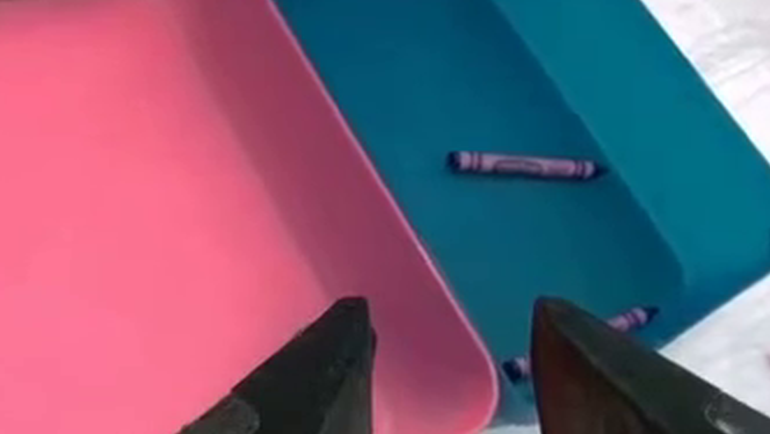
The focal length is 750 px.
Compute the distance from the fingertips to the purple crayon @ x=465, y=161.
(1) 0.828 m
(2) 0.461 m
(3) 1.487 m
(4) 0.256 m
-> 4
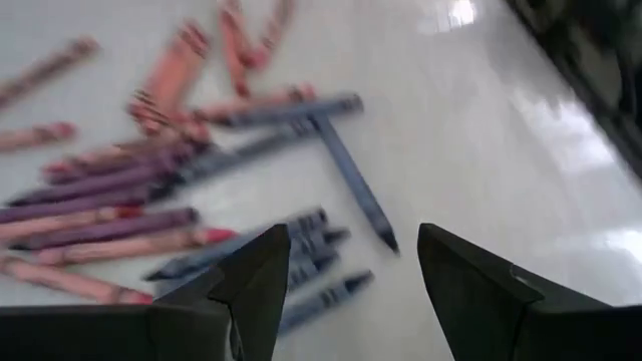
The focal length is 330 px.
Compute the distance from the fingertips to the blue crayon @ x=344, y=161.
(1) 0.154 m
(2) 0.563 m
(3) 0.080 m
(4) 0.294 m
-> 3
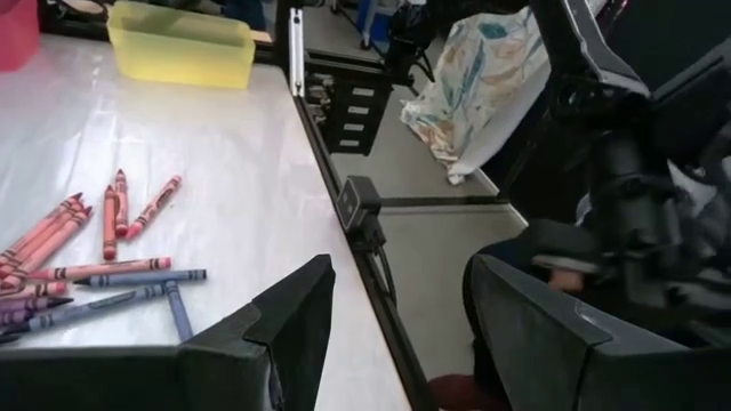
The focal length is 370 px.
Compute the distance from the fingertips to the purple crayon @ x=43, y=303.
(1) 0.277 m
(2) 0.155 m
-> 1
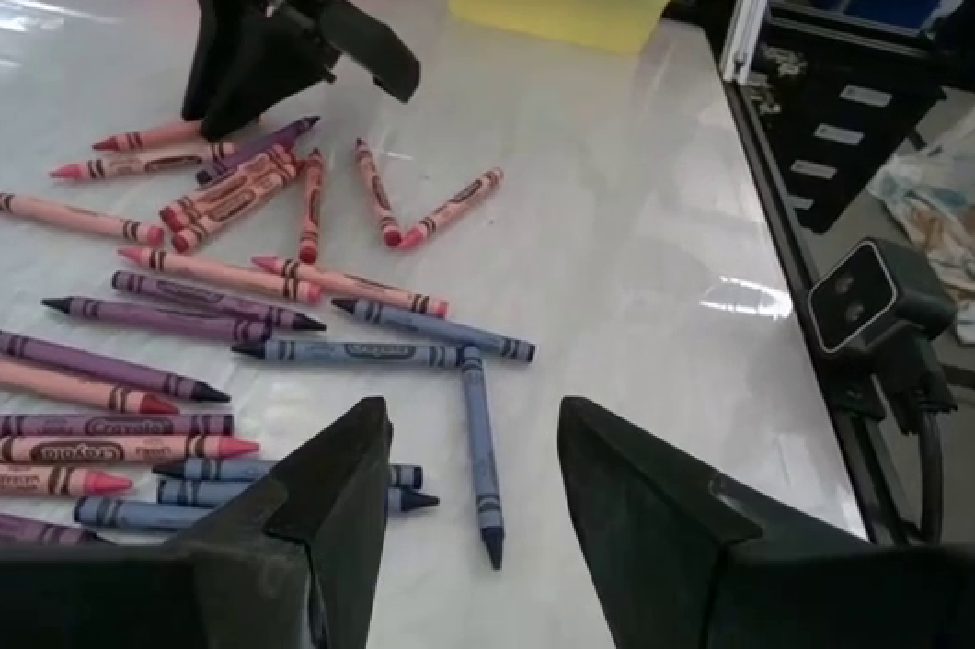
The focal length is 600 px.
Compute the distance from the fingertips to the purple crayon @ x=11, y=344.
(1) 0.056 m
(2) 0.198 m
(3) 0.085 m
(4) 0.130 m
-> 2
